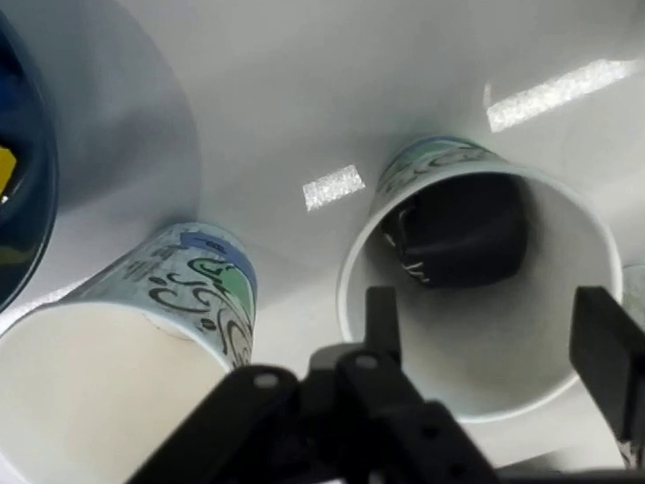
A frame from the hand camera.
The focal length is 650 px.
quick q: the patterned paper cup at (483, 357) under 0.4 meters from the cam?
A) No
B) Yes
B
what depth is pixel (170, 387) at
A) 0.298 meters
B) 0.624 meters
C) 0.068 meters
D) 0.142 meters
A
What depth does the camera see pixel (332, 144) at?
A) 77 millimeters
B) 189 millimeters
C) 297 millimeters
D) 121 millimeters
C
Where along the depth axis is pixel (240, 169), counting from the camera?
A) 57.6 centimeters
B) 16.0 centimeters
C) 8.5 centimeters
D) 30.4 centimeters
D
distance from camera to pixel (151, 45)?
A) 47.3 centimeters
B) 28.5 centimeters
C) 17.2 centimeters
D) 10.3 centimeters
B
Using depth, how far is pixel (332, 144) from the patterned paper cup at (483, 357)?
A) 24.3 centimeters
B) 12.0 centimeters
B
